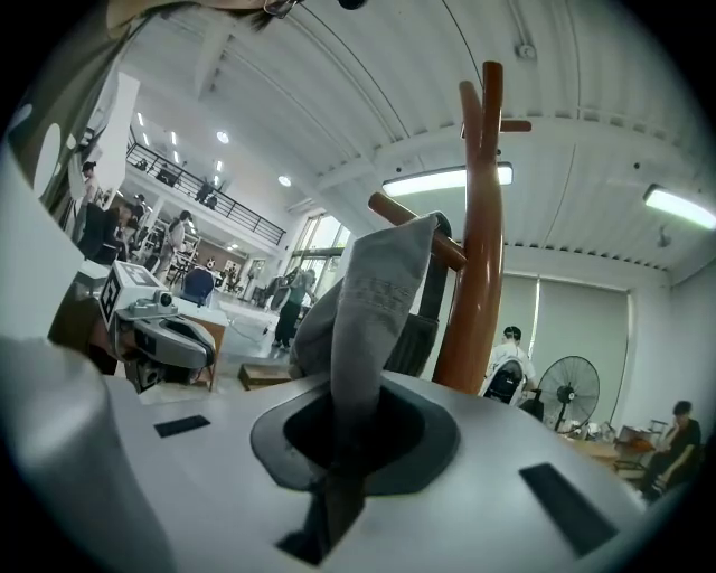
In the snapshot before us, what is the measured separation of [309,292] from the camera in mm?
2836

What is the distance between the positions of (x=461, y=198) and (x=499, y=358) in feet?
6.00

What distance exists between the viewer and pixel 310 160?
1941 millimetres

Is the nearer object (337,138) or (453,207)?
(337,138)

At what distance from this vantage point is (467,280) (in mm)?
102

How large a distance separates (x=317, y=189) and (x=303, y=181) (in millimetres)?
219

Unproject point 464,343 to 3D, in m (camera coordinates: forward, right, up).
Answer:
(0.092, 0.066, -0.036)

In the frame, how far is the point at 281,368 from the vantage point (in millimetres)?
2138

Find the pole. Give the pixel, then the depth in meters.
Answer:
(476, 246), 0.104 meters

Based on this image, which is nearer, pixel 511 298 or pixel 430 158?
pixel 430 158

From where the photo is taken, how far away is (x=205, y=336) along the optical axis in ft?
0.53

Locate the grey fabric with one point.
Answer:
(374, 301)

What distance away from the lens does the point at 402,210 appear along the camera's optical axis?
0.410 feet

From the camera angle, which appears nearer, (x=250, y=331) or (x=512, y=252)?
(x=512, y=252)

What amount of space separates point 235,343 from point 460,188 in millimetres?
3648

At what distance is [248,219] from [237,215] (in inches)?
20.00

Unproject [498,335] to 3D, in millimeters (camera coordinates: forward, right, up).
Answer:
(2164, 2200, -795)

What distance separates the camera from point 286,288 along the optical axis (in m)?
2.62

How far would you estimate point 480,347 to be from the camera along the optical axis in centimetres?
8.8
